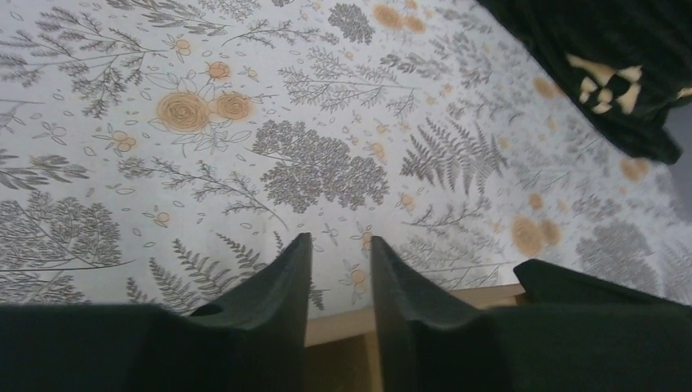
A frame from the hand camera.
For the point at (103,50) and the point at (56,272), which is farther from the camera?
the point at (103,50)
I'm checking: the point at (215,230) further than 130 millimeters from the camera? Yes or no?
yes
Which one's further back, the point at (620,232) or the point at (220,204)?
the point at (620,232)
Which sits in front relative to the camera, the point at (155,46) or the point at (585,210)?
the point at (155,46)
